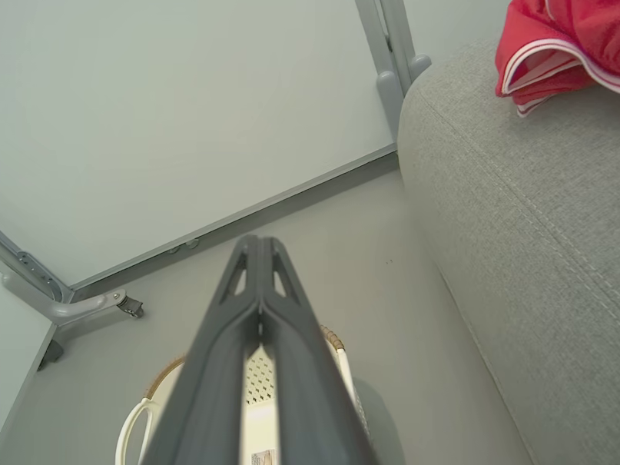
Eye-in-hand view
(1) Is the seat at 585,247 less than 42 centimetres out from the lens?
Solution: yes
